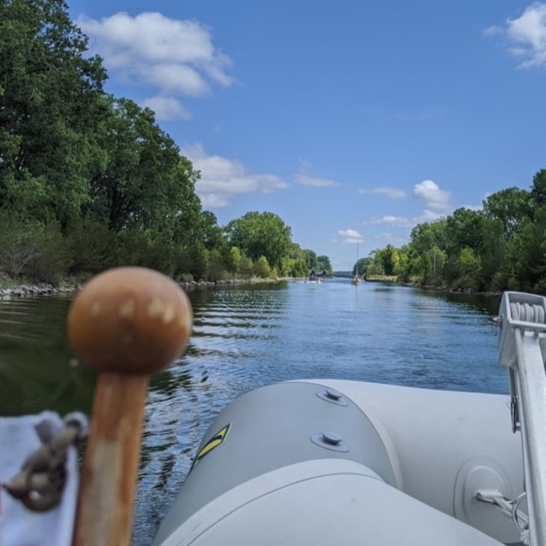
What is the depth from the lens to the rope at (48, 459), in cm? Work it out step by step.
Edge pixels: (79, 412), (26, 507)
Real span parallel to the image plane ~ 7.3 cm
Span in the image = sqrt((79 - 26)**2 + (507 - 412)**2) = 109 px
Focal length ~ 570 px
Distance from the camera = focal length * real span / span in the image = 570 * 7.3 / 109 = 38.2 cm
